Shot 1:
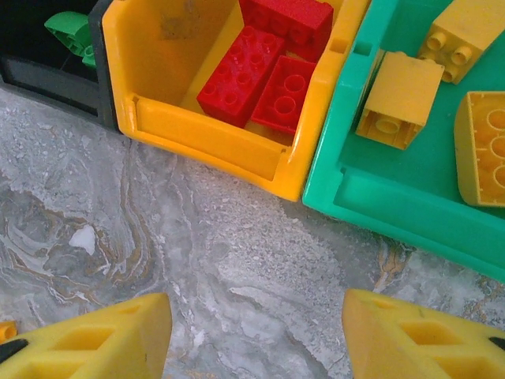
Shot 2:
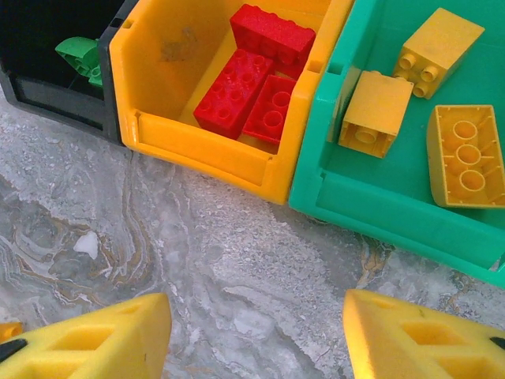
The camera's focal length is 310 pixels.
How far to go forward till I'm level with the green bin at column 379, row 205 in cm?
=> 6.8 centimetres
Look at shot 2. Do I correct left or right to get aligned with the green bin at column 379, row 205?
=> right
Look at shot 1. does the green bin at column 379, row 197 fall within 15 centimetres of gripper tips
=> yes
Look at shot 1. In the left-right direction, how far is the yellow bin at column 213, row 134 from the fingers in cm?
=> left 2.2 centimetres
